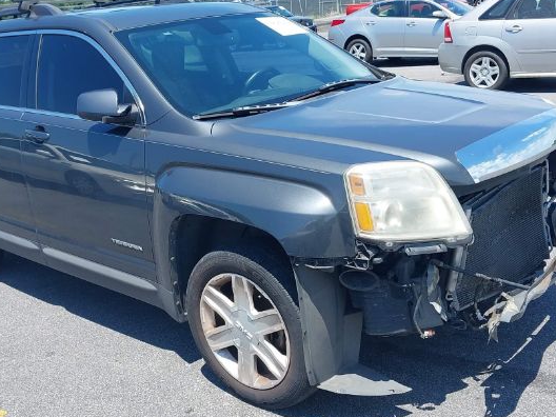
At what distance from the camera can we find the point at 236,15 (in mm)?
5027

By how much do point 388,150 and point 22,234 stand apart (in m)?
2.84

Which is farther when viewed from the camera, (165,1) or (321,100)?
(165,1)

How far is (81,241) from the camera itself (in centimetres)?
465

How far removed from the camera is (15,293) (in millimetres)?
5861

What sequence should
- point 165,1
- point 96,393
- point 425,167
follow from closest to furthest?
point 425,167, point 96,393, point 165,1

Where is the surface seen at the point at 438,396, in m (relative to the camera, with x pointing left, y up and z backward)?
(-0.79, -0.92, -3.89)

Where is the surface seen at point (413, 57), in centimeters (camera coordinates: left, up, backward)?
(-300, 336, -1769)

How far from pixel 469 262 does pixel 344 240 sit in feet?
2.20

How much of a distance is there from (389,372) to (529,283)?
84 centimetres

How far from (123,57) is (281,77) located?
3.02 feet

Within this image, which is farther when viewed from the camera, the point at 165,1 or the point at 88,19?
the point at 165,1

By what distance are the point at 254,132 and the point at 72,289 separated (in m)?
2.73

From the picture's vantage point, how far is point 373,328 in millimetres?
3485

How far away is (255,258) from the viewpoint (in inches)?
143

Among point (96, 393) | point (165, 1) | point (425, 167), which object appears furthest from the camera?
point (165, 1)

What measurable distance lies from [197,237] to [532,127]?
5.68 ft

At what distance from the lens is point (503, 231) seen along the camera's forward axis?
380cm

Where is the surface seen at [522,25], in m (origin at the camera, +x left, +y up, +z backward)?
(-3.63, 2.72, -11.95)

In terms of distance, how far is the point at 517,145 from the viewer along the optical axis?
3689 millimetres

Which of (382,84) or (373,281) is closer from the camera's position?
(373,281)

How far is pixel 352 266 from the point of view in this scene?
3.31 m

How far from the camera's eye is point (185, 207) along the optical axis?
12.5ft
